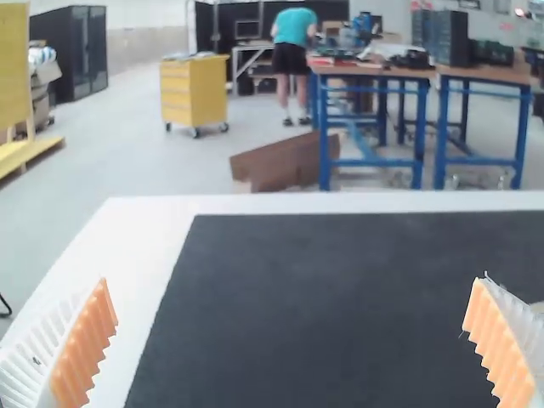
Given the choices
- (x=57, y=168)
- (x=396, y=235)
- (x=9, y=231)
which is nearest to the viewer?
(x=396, y=235)

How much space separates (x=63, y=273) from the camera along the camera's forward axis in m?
0.781

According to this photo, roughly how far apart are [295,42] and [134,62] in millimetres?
4577

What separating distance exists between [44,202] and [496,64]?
152.94 inches

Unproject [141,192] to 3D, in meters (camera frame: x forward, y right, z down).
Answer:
(3.619, -1.221, -0.161)

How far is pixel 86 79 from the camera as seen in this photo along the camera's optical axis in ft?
25.451

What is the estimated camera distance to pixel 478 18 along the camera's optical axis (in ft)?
22.648

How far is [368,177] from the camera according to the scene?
387.6 cm

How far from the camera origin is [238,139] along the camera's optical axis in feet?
17.154

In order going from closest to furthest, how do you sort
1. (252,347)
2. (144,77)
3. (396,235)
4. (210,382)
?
(210,382)
(252,347)
(396,235)
(144,77)

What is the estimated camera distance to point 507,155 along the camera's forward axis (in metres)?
4.407

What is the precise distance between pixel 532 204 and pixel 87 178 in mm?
3851

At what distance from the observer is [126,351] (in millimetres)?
582

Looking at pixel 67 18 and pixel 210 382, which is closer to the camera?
pixel 210 382

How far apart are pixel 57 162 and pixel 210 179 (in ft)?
6.382

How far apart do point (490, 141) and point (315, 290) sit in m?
4.883

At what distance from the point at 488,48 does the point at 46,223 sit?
3.603 metres

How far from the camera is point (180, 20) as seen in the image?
28.230ft

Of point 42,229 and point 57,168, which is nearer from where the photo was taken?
point 42,229

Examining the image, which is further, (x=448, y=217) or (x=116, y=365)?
(x=448, y=217)

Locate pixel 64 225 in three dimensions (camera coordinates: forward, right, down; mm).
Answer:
(2976, -1627, 94)

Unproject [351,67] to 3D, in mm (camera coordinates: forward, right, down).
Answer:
(3155, 410, -1020)

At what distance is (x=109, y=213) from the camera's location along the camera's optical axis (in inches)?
40.62
